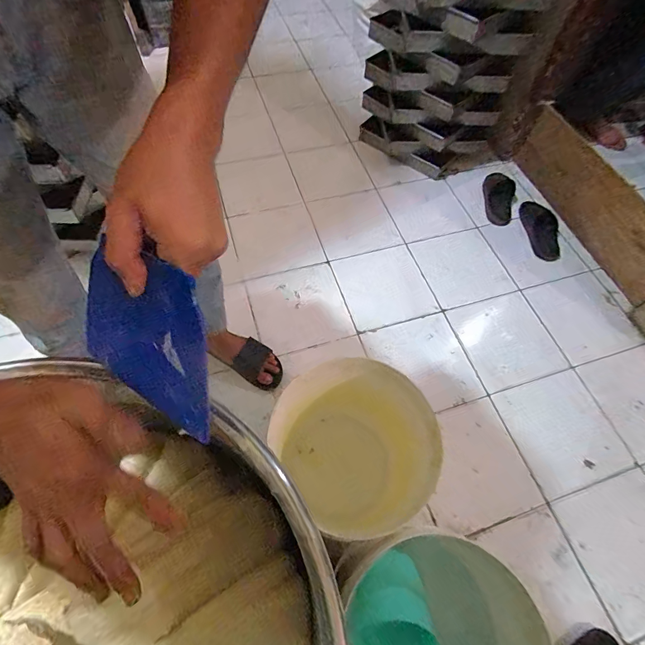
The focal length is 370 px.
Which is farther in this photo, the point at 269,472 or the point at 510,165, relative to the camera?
the point at 510,165

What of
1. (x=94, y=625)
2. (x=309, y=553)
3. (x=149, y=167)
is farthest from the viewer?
(x=94, y=625)

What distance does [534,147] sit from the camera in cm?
144.2

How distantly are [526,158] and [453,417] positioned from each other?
1.169 meters

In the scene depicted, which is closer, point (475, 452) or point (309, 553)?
point (309, 553)

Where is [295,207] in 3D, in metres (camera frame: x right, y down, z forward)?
(-0.108, -0.466, 1.485)

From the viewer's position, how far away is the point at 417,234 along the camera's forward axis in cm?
142.6

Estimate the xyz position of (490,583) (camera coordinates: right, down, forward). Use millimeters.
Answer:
(265, 413, 578)

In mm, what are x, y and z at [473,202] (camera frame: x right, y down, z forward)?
(615, -490, 1489)

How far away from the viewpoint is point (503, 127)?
1.566m

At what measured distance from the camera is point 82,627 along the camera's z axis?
0.342m

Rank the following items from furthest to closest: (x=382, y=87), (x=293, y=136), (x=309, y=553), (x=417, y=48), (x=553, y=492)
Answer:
(x=293, y=136), (x=382, y=87), (x=417, y=48), (x=553, y=492), (x=309, y=553)

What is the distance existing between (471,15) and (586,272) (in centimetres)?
89.2

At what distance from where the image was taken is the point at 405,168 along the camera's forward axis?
1.536 metres

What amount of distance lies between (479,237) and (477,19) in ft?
2.205

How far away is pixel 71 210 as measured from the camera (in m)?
1.034

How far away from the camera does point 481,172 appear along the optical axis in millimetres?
1544

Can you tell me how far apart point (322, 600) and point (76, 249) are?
3.754 feet

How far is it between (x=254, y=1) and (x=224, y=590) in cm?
56.9

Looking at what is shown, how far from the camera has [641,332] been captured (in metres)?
1.120

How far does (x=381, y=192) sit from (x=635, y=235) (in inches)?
33.51

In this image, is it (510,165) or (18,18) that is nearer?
(18,18)

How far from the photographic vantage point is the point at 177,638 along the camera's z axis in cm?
35.3
